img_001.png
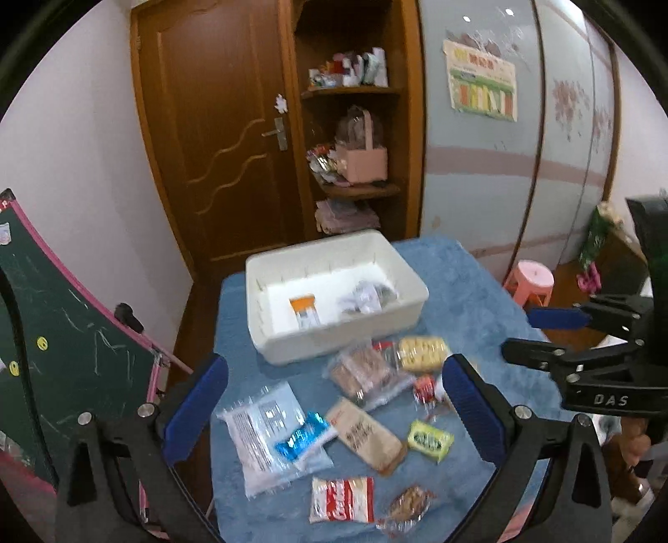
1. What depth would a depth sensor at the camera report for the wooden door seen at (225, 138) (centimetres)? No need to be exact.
110 centimetres
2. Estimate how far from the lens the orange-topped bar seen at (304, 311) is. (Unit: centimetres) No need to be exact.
54 centimetres
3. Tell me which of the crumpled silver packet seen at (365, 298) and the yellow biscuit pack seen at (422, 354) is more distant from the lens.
The crumpled silver packet
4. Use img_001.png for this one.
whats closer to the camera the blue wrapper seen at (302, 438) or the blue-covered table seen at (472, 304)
The blue wrapper
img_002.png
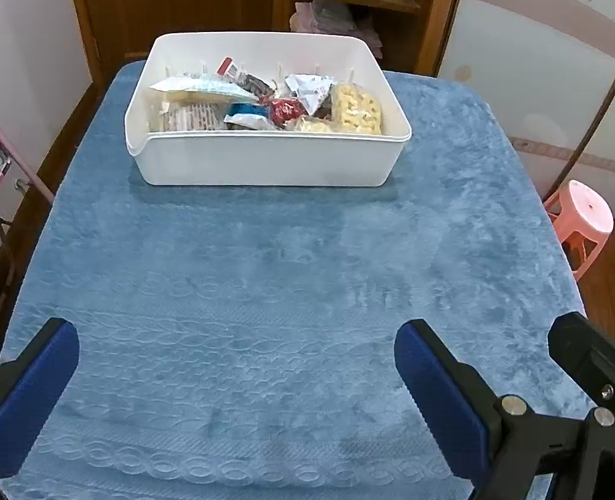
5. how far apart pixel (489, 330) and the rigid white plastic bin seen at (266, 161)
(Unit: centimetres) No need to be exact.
30 centimetres
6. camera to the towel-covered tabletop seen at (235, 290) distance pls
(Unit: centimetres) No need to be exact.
35 centimetres
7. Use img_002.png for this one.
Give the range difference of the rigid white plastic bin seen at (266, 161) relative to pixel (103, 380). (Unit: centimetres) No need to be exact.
11 centimetres
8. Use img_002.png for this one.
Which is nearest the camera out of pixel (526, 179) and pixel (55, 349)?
Pixel (55, 349)
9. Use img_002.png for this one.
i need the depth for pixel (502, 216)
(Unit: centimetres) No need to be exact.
46 centimetres
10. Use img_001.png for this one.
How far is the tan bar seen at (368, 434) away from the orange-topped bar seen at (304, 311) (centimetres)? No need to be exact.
29 centimetres
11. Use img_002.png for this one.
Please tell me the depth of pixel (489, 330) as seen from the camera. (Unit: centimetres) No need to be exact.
36 centimetres
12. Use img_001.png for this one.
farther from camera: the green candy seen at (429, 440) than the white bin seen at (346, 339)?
No
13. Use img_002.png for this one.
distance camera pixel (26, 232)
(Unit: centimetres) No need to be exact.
104 centimetres
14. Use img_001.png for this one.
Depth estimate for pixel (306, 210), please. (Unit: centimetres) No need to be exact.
143 centimetres
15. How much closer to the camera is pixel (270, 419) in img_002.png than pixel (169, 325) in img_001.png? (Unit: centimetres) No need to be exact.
92 centimetres
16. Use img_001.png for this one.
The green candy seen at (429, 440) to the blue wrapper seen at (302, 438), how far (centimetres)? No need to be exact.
19 centimetres
